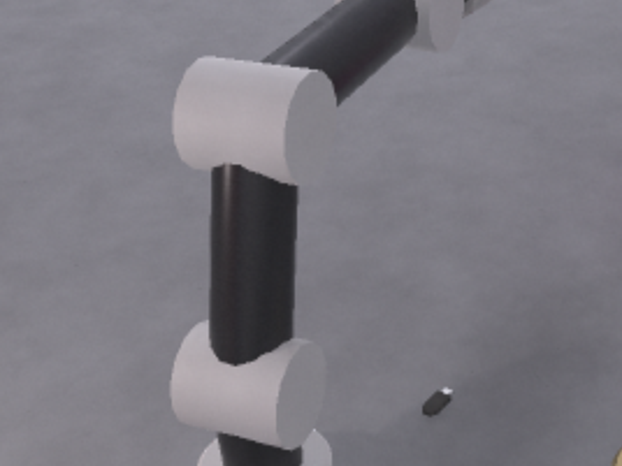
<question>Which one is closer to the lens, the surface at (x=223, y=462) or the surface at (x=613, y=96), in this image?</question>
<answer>the surface at (x=223, y=462)</answer>
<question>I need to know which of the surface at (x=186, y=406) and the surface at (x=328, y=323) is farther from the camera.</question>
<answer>the surface at (x=328, y=323)</answer>
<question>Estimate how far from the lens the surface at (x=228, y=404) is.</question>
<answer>approximately 95.2 cm</answer>
